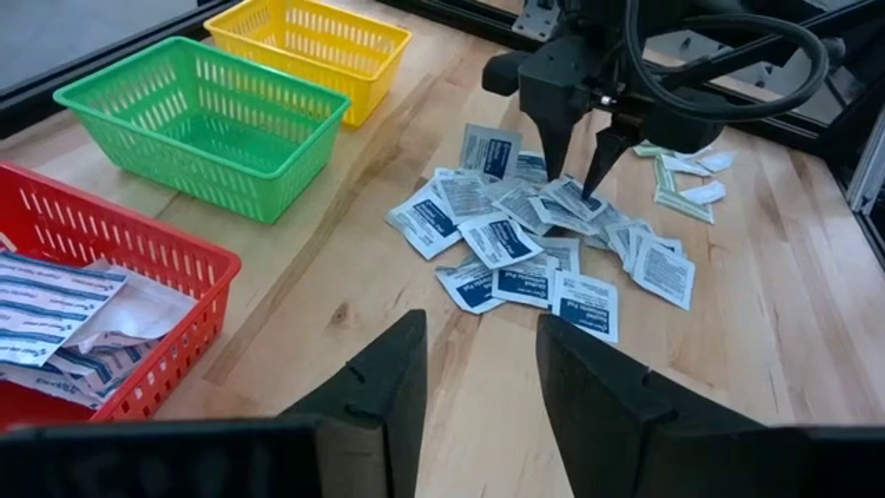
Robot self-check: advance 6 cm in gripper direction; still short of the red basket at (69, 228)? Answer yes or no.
Yes
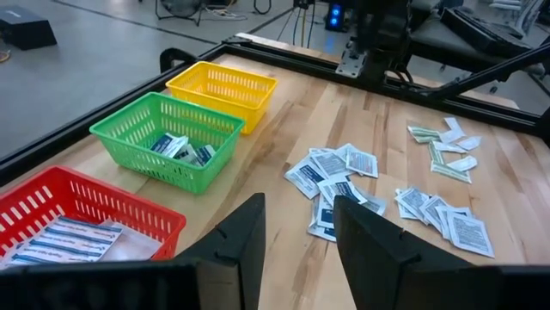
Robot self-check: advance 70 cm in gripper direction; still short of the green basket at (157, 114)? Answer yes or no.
No
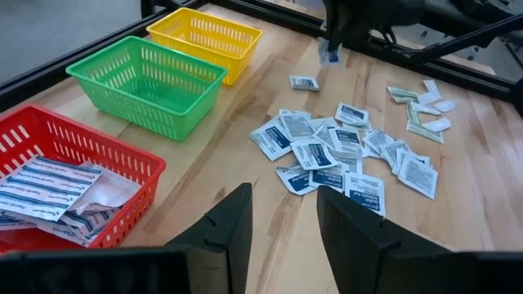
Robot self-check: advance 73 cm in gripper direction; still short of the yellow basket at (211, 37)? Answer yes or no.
No
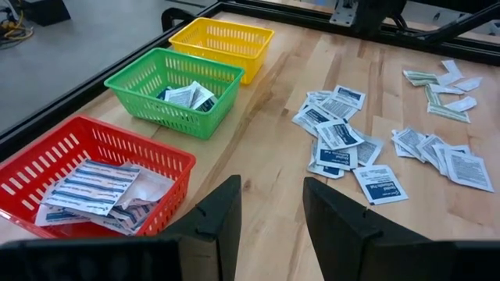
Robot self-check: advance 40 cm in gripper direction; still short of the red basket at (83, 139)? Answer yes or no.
No
